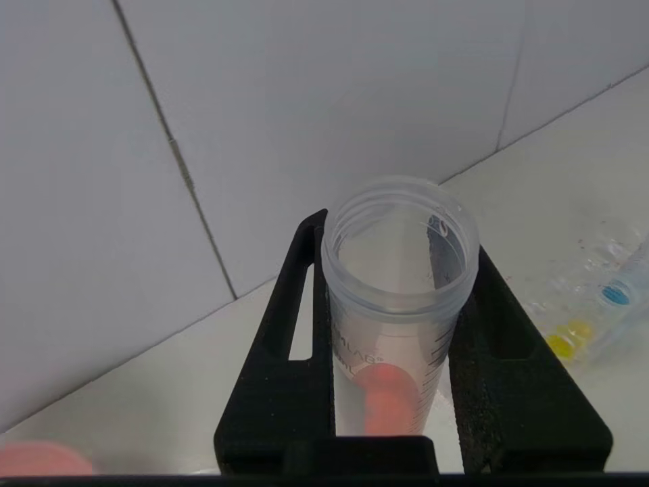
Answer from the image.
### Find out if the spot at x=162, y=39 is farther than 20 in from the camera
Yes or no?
No

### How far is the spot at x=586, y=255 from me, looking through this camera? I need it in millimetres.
Roughly 453 mm from the viewpoint.

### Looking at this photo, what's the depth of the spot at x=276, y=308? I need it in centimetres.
9.2 cm from the camera.

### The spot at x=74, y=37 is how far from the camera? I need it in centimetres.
The depth is 24.8 cm.

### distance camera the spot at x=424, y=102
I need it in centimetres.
Depth: 43.9 cm.

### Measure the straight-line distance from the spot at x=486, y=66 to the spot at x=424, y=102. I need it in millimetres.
approx 90 mm

